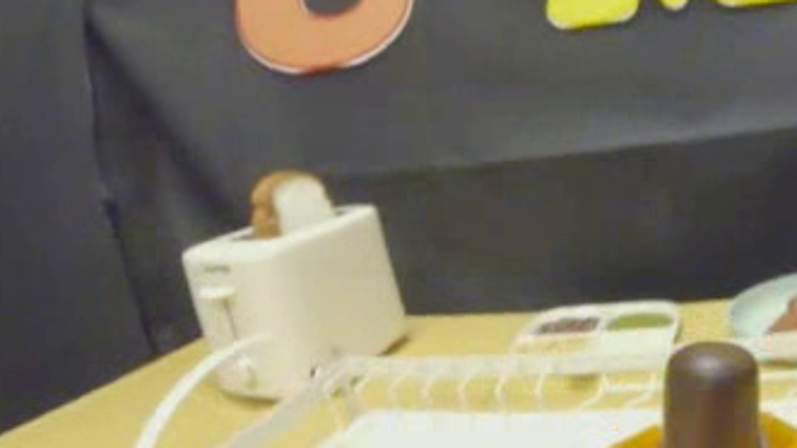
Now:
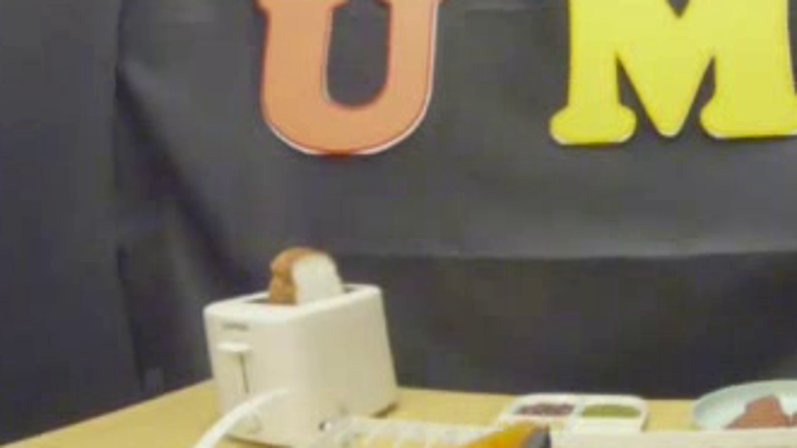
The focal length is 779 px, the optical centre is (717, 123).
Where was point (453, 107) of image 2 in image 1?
[440, 2]
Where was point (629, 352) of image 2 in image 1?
[656, 250]
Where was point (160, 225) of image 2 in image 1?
[148, 172]
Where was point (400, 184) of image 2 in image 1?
[392, 92]
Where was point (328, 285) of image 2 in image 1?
[316, 211]
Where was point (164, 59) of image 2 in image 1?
out of view
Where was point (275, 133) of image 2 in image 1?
[254, 56]
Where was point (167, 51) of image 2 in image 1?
out of view
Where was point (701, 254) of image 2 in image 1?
[726, 136]
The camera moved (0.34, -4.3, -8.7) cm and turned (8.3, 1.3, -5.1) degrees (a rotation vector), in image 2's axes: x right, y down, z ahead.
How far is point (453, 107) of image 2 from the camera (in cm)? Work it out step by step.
Same point in image 1: (440, 2)
Lens distortion: too large to triangulate
Estimated depth ≈ 99.3 cm
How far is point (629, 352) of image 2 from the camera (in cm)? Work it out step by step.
Same point in image 1: (656, 250)
Lens distortion: too large to triangulate
Estimated depth ≈ 95.4 cm
